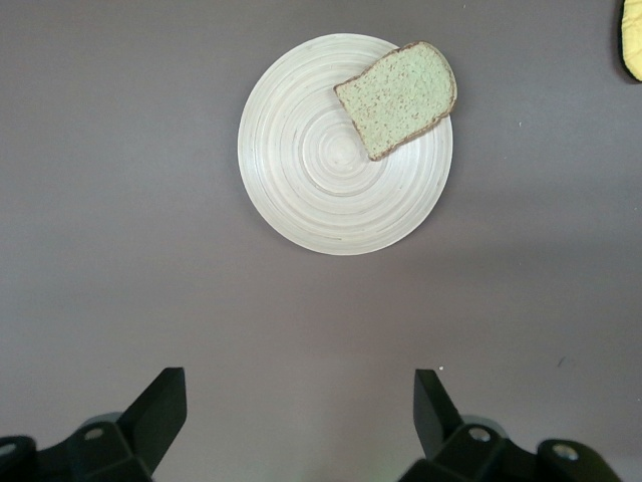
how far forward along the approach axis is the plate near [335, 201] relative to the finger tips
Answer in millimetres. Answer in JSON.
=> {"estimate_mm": 428}
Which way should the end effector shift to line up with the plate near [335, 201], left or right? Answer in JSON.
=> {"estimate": "right"}
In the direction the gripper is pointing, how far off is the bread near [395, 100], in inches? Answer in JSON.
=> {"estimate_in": 14.7}
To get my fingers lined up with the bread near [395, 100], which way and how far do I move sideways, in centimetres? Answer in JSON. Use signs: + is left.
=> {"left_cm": -10.5}
